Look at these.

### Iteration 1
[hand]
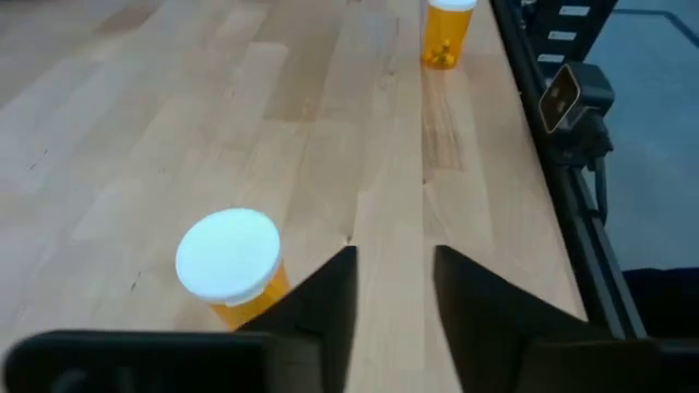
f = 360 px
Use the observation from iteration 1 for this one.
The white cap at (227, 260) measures 44 millimeters across.

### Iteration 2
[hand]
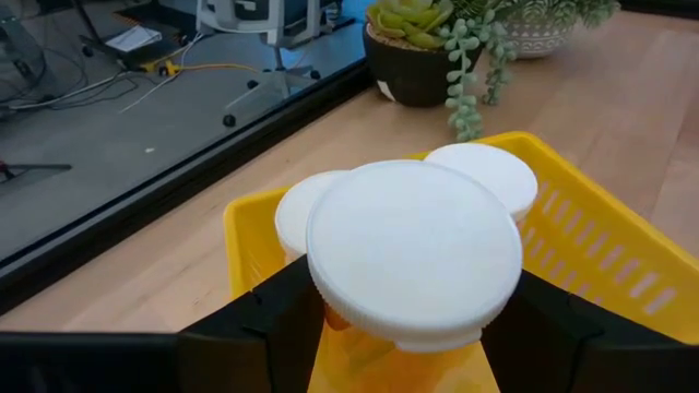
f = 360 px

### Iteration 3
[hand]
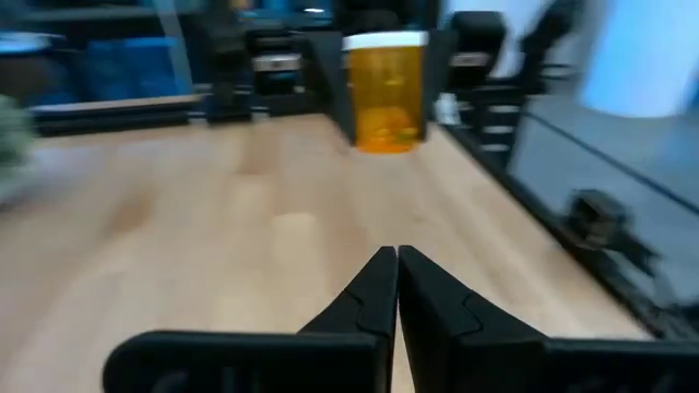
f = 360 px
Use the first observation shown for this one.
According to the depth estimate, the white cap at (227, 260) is 149 millimeters from the camera.
